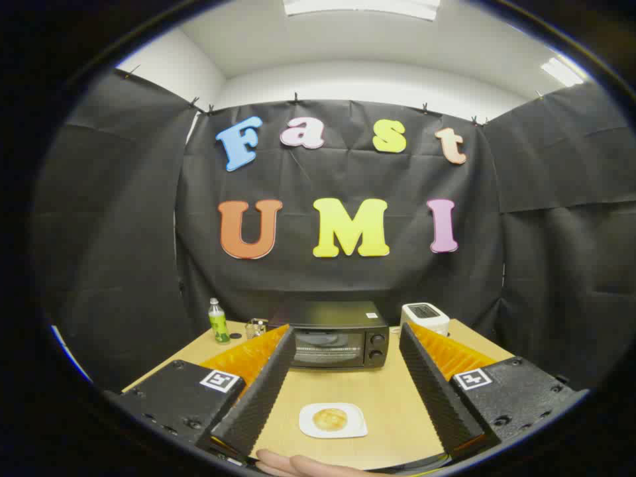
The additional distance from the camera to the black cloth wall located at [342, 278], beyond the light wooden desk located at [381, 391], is 52.5 cm.
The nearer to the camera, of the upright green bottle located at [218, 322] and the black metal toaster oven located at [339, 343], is the black metal toaster oven.
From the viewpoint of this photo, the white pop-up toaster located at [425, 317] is 58.2 cm away.
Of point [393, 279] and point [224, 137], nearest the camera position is point [393, 279].
